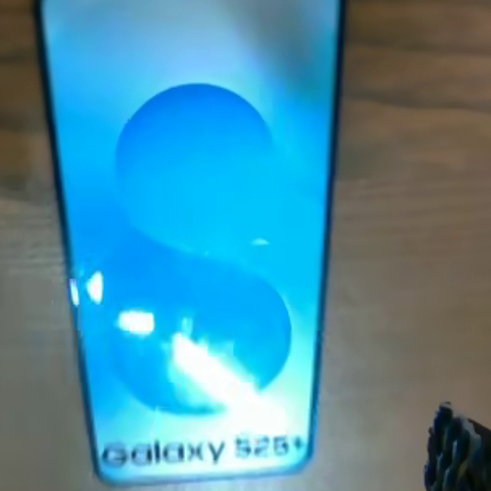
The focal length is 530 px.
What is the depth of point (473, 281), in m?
0.17
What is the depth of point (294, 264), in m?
0.15
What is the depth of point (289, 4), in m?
0.13
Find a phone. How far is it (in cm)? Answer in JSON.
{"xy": [190, 55], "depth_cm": 13.0}
